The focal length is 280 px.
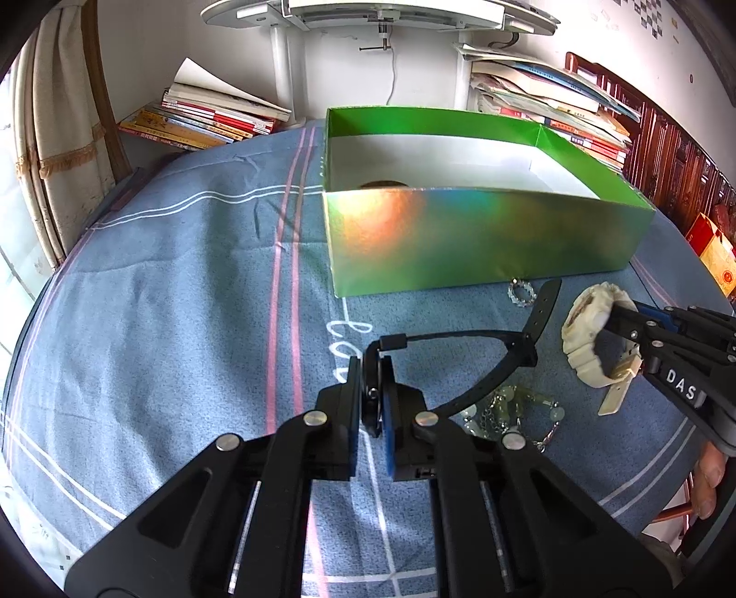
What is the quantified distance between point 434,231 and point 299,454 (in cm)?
12.0

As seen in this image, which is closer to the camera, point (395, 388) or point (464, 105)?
point (395, 388)

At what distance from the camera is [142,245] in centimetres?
22.7

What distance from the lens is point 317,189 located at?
27.2cm

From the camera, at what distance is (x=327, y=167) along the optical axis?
144mm

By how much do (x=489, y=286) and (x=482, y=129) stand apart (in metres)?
0.220

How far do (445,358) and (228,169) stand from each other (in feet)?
1.166

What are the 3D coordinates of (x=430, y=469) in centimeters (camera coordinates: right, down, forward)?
(1.7, 4.7, 6.3)

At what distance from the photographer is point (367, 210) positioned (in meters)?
0.128

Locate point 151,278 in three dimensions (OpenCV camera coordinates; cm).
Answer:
(-18.8, -1.2, 19.4)

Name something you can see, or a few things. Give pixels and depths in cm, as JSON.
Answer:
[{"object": "black watch", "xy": [483, 350], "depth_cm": 15.1}, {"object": "white lamp post", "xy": [282, 74], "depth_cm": 37.8}]

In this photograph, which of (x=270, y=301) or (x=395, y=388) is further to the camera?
(x=270, y=301)

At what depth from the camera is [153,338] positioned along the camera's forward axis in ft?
0.506

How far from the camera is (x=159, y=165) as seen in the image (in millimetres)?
384

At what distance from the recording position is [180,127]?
0.345 m

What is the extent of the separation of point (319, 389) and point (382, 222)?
89 mm

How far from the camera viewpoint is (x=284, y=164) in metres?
0.316

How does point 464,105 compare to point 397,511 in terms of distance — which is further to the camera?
point 464,105
